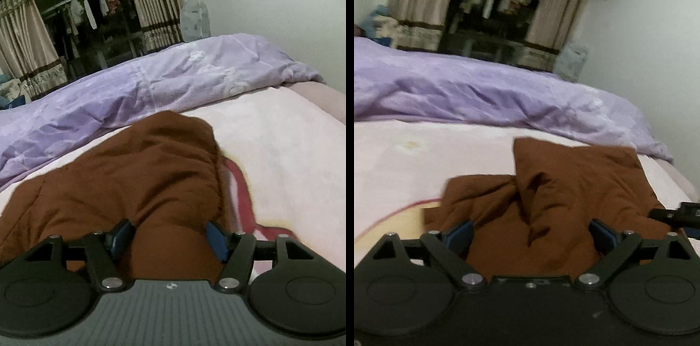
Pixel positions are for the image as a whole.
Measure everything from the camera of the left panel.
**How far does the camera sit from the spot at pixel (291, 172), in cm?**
Somewhere near 23.1 cm.

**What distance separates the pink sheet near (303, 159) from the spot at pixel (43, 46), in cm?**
It comes to 259.2 cm.

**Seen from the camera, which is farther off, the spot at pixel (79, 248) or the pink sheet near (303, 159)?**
Farther: the pink sheet near (303, 159)

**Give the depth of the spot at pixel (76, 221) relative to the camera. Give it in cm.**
I'd say 13.9 cm.

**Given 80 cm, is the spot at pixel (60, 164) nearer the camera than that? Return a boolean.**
true

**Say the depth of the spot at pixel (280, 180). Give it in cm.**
22.7 cm.

